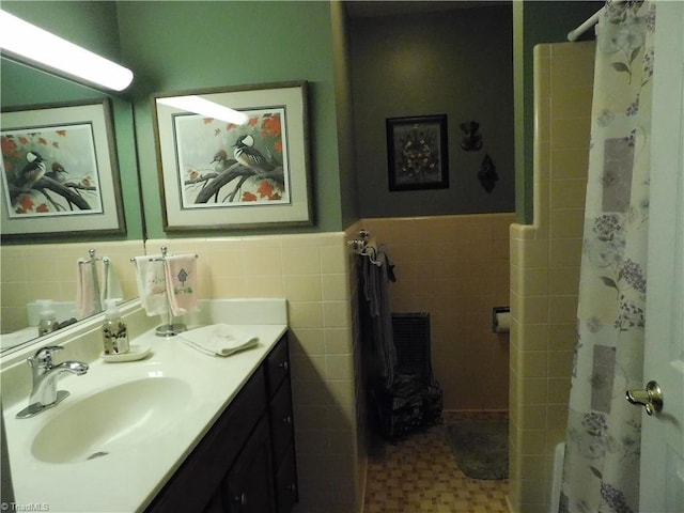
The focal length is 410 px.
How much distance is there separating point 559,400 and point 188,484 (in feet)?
4.72

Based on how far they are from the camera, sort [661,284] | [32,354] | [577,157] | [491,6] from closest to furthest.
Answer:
1. [661,284]
2. [32,354]
3. [577,157]
4. [491,6]

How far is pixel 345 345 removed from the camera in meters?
1.67

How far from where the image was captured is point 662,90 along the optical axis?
2.72ft

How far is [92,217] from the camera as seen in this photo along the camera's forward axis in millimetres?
1521

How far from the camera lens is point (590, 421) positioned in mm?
1317

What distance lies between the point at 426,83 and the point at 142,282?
1.91 meters

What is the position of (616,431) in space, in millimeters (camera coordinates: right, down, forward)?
(757, 483, 1121)

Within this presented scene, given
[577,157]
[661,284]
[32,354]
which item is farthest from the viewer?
[577,157]

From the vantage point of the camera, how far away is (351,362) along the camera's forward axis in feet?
5.51

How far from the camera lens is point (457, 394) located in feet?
8.59

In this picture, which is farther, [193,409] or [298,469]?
[298,469]

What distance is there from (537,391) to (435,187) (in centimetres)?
132

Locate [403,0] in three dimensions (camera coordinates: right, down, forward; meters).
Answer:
(0.34, -1.42, 2.26)

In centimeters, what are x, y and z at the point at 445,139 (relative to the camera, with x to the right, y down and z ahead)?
(62, -71, 246)

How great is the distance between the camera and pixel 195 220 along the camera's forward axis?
5.56 ft

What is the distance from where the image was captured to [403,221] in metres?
2.52

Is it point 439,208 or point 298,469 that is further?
point 439,208

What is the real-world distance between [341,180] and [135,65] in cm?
96

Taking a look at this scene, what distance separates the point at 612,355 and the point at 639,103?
2.43ft

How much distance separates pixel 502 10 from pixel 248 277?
83.0 inches

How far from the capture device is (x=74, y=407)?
3.53ft

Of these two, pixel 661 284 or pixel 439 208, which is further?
pixel 439 208
